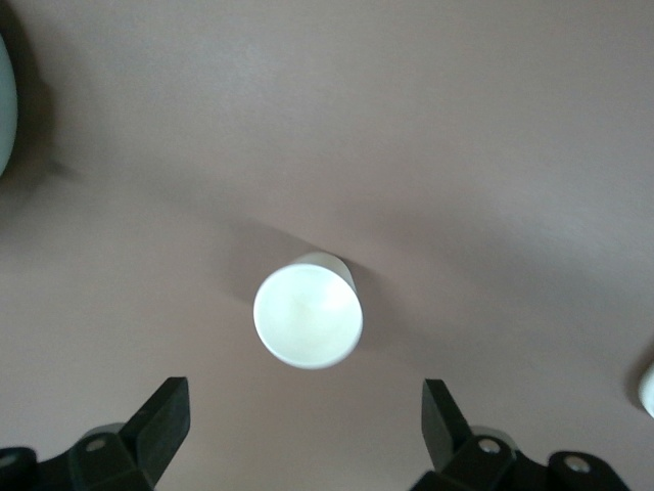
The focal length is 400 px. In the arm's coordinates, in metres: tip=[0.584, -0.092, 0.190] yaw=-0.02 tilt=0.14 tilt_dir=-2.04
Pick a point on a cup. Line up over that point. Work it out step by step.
Cup: at (307, 315)
Where the gripper would land: (327, 295)
Offset right in the image: about -0.016 m
Offset up in the image: about -0.015 m
Image right, in the arm's axes = (cos(yaw), sin(yaw)) = (cos(-0.02), sin(-0.02)) = (1.000, -0.020)
Image up, in the arm's axes = (-sin(yaw), cos(yaw)) = (0.020, 1.000)
Move = offset right * image right + offset up * image up = -0.016 * (1.000, -0.020) + (-0.015) * (0.020, 1.000) = (-0.016, -0.015) m
New position = tip + move = (0.584, -0.092) + (-0.016, -0.015) = (0.568, -0.107) m
Distance to move = sqrt((-0.016)^2 + (-0.015)^2) = 0.022 m
Lined up before the move (within 0.02 m)? 0.022 >= 0.02, so no
